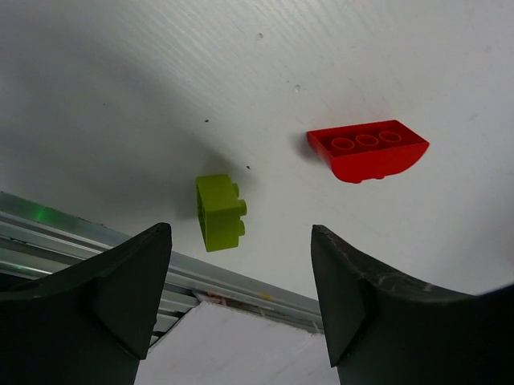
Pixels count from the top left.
- Would shifting the red lego at pixel (377, 150) a little to the left in the picture bring it closer to the yellow-green lego at pixel (222, 208) there? Format: JSON
- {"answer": "yes"}
- To set a cup at the far right of the pair in the image, next to which object should it go, the red lego at pixel (377, 150) or the yellow-green lego at pixel (222, 208)? Format: JSON
- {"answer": "the red lego"}
- Treated as a south-up map, would the yellow-green lego at pixel (222, 208) lie to the north of the red lego at pixel (377, 150)? Format: JSON
- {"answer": "yes"}
